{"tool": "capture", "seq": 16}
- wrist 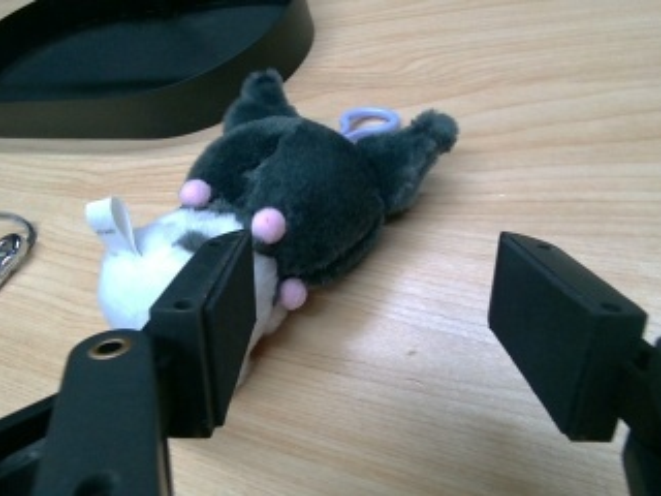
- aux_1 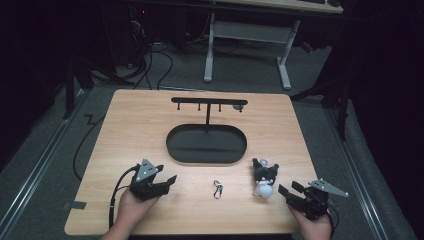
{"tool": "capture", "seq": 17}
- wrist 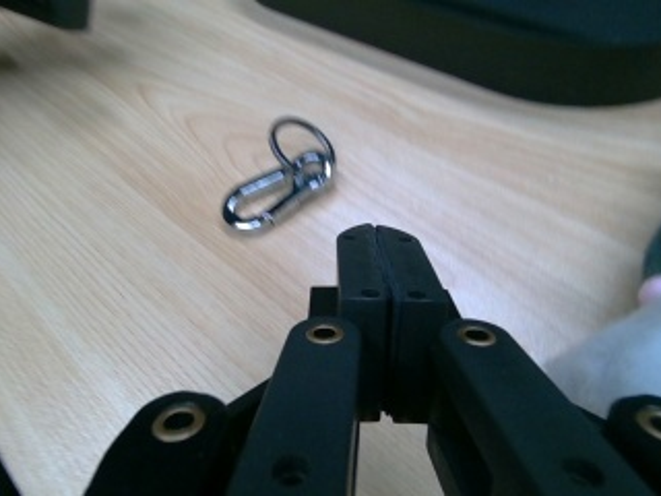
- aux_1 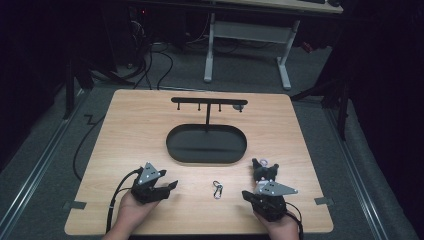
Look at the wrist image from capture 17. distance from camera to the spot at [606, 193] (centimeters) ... 16.3
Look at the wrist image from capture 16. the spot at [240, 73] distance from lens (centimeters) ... 23.7
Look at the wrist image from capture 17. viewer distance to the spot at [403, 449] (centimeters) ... 12.3
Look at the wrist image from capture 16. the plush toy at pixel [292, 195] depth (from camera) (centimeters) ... 12.7
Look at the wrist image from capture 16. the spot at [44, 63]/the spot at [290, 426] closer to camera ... spot at [290, 426]
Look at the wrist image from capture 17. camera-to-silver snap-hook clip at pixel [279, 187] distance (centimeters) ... 18.5
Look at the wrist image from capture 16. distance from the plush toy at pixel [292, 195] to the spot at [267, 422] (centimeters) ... 7.2
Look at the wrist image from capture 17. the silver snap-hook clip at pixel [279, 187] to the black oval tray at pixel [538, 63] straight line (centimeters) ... 11.6
